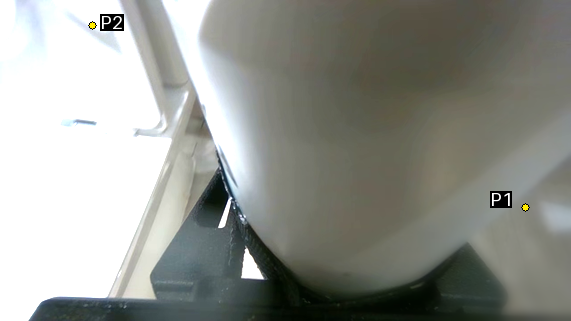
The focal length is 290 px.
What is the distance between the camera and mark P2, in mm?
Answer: 282
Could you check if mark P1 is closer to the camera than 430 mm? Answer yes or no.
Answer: No.
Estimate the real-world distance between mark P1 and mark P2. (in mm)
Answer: 1202
